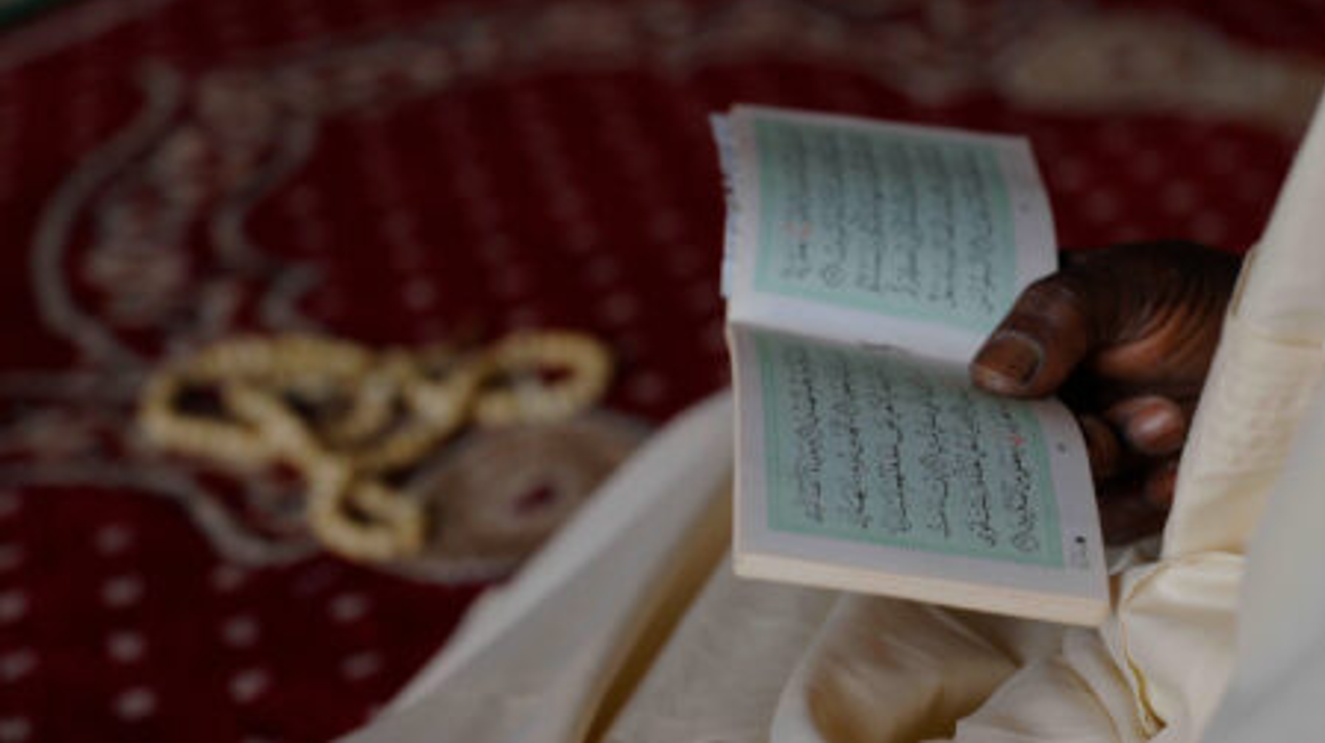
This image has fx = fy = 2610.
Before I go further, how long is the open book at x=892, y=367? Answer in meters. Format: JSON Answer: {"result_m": 0.164}
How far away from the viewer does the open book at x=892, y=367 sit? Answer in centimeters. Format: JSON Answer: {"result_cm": 83.0}
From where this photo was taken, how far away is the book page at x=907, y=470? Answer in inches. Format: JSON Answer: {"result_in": 31.0}
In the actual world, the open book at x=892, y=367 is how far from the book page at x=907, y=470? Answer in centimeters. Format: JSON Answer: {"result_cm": 5.2}
